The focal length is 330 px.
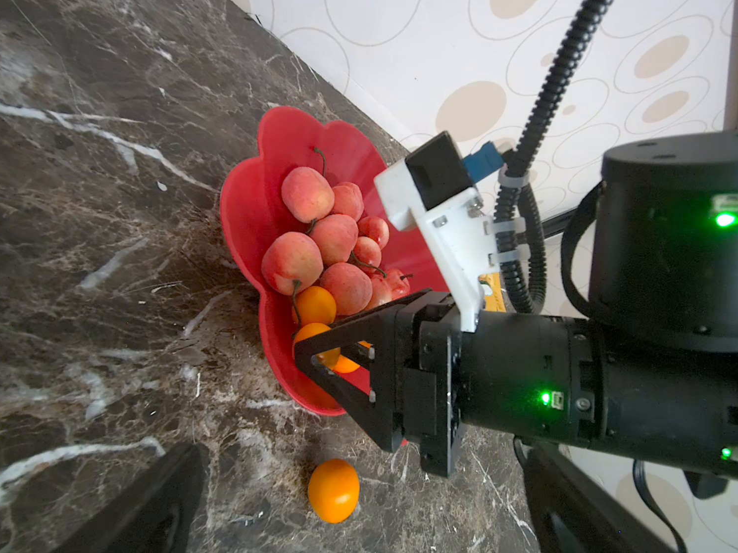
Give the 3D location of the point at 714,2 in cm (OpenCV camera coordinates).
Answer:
(41.3, -30.7, 40.3)

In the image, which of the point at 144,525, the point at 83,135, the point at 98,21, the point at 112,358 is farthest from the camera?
the point at 98,21

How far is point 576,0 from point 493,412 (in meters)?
0.463

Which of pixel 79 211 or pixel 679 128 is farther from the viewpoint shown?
pixel 679 128

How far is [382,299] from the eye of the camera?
0.967 ft

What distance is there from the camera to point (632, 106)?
1.743 feet

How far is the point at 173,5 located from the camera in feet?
0.860

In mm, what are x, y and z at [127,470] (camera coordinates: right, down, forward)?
(-115, 86, 157)

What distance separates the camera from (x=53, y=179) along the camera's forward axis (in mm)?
168

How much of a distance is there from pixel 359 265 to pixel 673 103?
59.6 centimetres

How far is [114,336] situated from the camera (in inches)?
6.62

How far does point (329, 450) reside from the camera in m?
0.245

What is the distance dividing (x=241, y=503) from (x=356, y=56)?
1.431ft

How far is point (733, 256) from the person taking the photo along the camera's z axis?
0.103 metres

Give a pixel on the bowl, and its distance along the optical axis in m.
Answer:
[251, 207], 0.220 m

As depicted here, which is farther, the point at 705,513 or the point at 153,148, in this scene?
the point at 705,513

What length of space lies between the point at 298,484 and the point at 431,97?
0.466 m

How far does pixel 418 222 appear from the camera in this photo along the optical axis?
0.562 ft
